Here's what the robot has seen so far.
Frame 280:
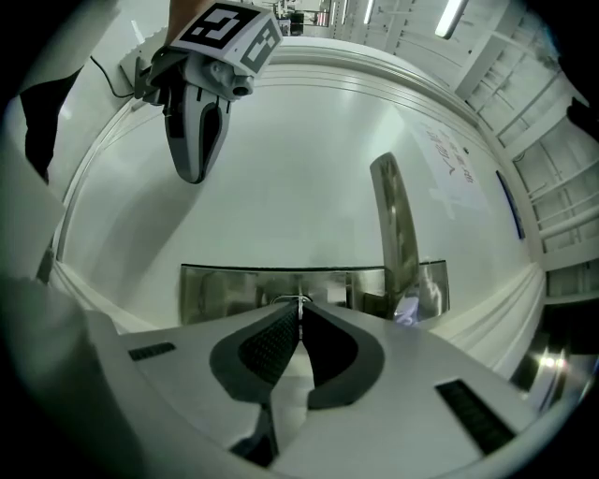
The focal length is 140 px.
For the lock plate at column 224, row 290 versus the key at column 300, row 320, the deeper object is the lock plate.
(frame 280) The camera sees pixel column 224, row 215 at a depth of 6in.
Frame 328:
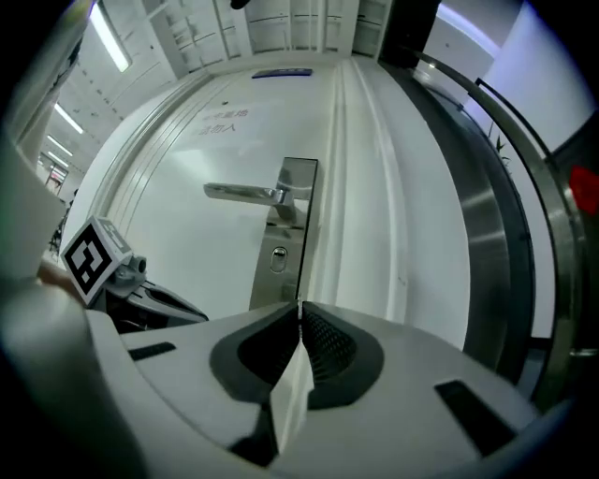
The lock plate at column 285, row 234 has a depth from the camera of 8in.
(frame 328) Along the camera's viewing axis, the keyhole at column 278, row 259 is 8in out.
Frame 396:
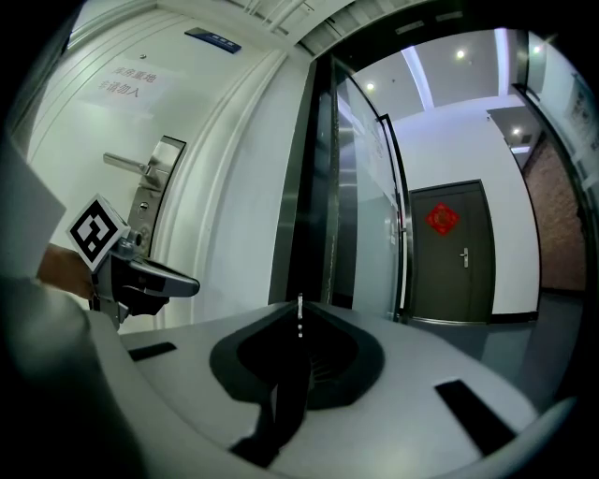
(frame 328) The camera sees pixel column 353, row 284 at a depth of 6in.
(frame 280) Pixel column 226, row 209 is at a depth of 6in.
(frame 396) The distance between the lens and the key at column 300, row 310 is 4in.
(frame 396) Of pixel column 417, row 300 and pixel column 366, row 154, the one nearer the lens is pixel column 366, row 154.
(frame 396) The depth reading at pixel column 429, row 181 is 79in.
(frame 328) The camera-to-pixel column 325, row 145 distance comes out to 11in.
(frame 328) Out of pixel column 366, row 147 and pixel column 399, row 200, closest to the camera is pixel column 399, row 200.
